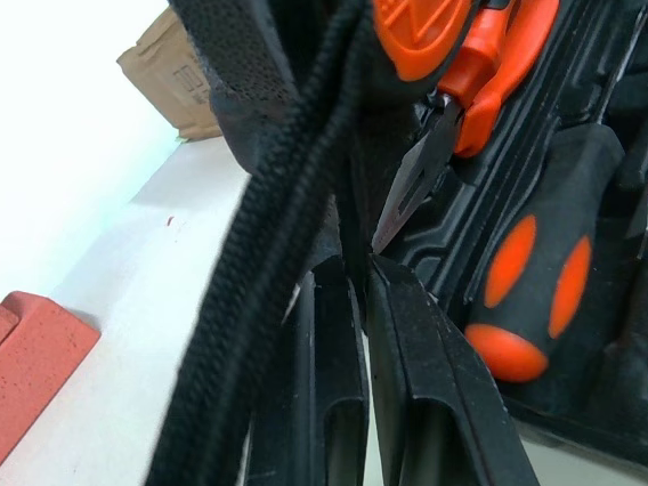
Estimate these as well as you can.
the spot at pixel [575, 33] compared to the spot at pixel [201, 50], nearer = The spot at pixel [201, 50].
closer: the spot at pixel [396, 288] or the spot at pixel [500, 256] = The spot at pixel [396, 288].
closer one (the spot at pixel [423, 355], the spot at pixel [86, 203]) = The spot at pixel [423, 355].
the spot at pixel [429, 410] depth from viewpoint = 5.8 cm.
